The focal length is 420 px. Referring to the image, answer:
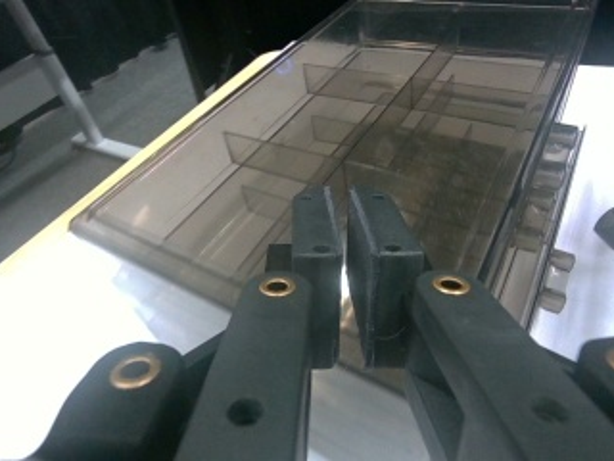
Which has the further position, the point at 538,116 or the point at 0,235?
the point at 0,235

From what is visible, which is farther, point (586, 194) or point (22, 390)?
point (586, 194)

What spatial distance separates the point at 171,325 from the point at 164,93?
2.078 m

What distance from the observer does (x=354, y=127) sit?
0.793ft

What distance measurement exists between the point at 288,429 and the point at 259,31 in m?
1.485

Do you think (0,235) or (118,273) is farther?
(0,235)

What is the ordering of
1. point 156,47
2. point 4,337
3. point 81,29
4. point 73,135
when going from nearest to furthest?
point 4,337
point 73,135
point 81,29
point 156,47

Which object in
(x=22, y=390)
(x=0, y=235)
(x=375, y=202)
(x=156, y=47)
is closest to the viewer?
(x=375, y=202)

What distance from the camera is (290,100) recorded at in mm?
227

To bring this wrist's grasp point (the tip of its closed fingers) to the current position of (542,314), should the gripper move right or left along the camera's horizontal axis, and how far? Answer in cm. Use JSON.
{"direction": "right", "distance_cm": 10.7}

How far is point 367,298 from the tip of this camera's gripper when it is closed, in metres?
0.031

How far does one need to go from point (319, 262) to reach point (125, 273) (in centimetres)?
9.6

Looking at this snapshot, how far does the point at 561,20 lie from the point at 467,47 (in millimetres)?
48

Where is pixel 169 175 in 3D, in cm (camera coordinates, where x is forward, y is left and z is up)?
(17.1, 5.6, 2.2)

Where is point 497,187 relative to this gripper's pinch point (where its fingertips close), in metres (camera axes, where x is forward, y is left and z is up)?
(0.012, -0.046, 0.015)

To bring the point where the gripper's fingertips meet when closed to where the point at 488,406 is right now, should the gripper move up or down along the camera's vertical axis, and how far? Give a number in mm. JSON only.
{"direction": "down", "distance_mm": 19}

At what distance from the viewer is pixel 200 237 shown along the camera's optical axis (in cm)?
19.2

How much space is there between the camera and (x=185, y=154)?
175mm

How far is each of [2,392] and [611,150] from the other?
0.402 metres

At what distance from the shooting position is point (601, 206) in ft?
0.819

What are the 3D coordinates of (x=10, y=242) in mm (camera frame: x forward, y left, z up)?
(1338, 953, -40)

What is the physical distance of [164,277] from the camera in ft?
0.396

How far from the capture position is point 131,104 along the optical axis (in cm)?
197.1

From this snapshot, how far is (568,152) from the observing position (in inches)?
6.09

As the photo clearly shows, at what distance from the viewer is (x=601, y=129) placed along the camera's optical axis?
30.0 cm

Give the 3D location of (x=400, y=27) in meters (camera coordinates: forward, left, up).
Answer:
(0.258, -0.058, 0.126)

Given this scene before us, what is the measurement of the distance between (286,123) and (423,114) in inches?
2.86
